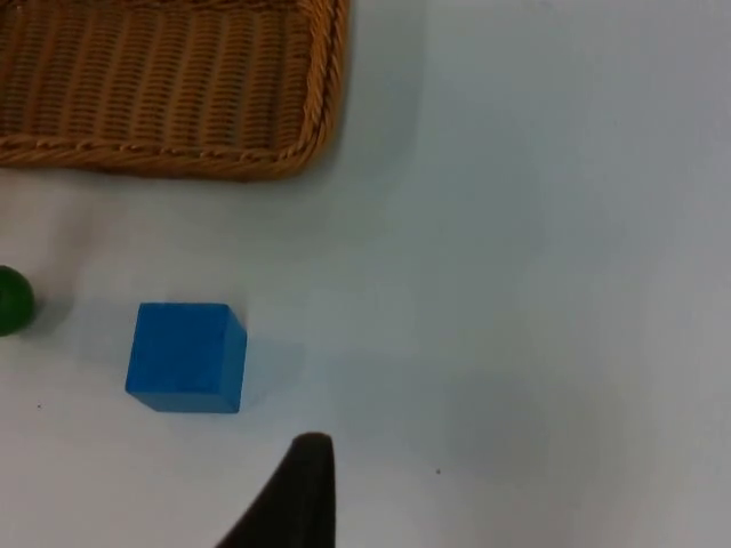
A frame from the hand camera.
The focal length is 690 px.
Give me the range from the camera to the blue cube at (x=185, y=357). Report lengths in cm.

I'd say 36.5 centimetres.

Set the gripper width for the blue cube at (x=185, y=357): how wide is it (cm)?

Close to 6.5 centimetres.

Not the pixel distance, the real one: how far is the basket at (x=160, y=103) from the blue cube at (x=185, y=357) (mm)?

I get 202 millimetres.

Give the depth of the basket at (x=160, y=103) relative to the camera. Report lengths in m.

0.475 metres from the camera.

